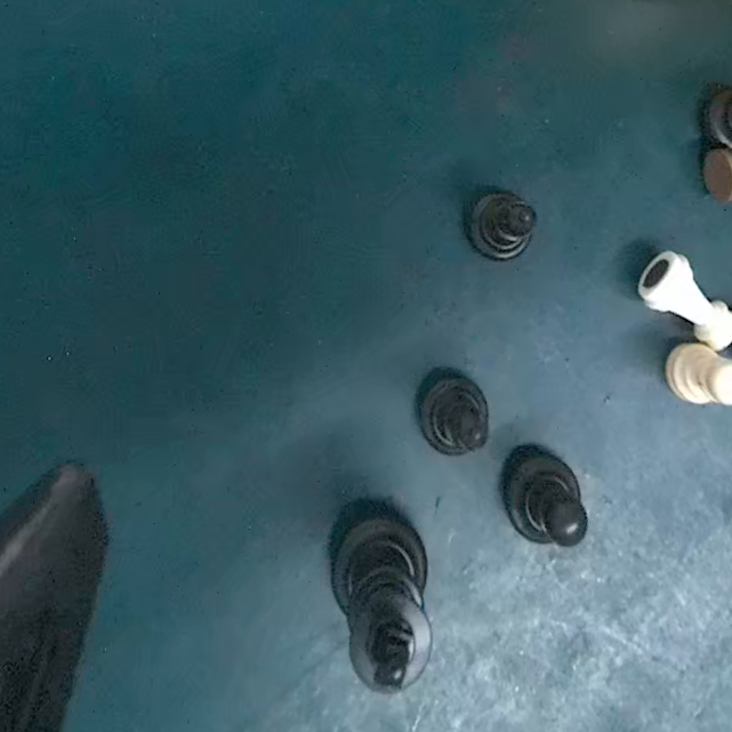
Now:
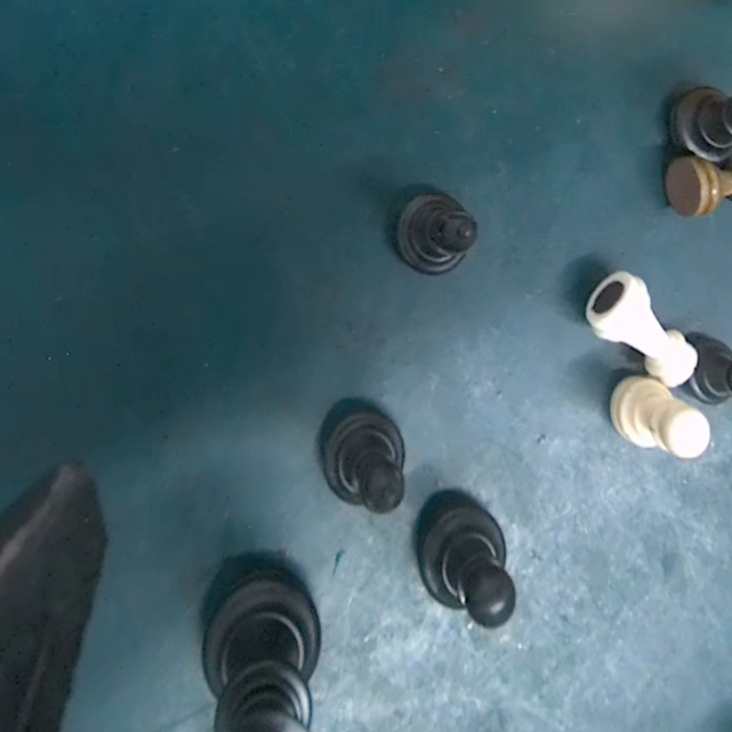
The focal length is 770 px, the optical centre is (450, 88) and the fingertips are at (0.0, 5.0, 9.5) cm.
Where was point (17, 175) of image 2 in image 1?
[163, 196]
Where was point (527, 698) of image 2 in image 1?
[607, 624]
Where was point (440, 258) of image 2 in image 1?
[508, 246]
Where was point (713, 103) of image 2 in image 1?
out of view
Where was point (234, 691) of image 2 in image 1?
[360, 591]
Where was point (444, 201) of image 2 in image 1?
[509, 198]
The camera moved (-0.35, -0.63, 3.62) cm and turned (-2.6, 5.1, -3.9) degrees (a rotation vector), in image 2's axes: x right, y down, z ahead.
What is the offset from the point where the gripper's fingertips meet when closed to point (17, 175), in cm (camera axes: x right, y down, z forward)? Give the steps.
Match in image 1: (163, 196)
Lens distortion: small
With the camera's turn undone = (163, 196) rotated by (2.6, -5.1, 3.9) degrees = (78, 141)
Parallax in x = 78 - 17 = 61 px
Pixels from centre = 78 - 450 = -372 px
Depth = (focal length * move right - pixels from centre * move ahead) / parallax = (770 * (-0.35) - (-372) * 3.62) / 61 = (-269.5 - (-1346.64)) / 61 = 1077.14 / 61 = 17.7 cm
Right of the camera = (x - centre x) * depth / focal length = (17 - 450) * 17.7 / 770 = -10.0 cm
Down from the camera = (y - centre y) * depth / focal length = (175 - 88) * 17.7 / 770 = 2.0 cm
Offset = (right, down, depth) - fingertips = (-10.0, 2.0, 17.7) - (0.0, 5.0, 9.5) = (-10.0, -3.0, 8.2) cm
Between the fingers? no
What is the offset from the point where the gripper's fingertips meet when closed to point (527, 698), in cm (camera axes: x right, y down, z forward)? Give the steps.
Match in image 1: (607, 624)
Lens distortion: small
With the camera's turn undone = (607, 624) rotated by (2.6, -5.1, 3.9) degrees = (499, 575)
Parallax in y = 575 - 698 = -123 px
Pixels from centre = 575 - 88 = 487 px
Depth = (focal length * move down - pixels from centre * move ahead) / parallax = (770 * (-0.63) - 487 * 3.62) / (-123) = (-485.1 - 1762.94) / (-123) = -2248.04 / (-123) = 18.3 cm
Right of the camera ≈ 1.8 cm
Down from the camera ≈ 13.6 cm
Offset = (right, down, depth) - fingertips = (1.8, 13.6, 18.3) - (0.0, 5.0, 9.5) = (1.8, 8.6, 8.8) cm
Between the fingers? no
